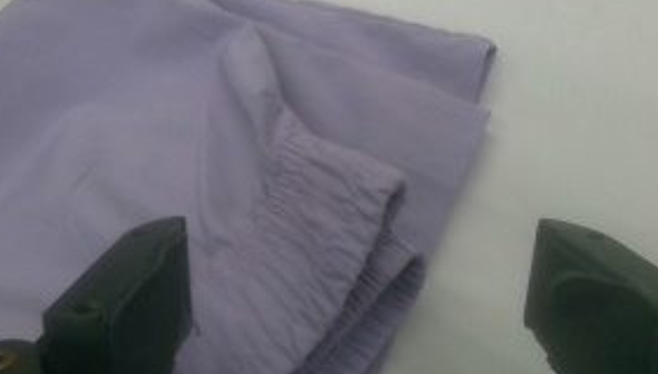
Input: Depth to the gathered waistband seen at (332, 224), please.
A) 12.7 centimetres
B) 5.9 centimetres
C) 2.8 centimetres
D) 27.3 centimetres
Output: A
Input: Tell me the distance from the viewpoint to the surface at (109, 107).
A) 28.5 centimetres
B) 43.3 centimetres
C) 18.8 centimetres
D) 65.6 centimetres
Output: C
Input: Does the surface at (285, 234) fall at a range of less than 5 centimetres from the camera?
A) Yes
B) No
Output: B
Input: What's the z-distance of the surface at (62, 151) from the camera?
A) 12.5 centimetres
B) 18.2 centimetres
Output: B
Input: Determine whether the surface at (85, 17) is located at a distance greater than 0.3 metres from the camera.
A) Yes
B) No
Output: B
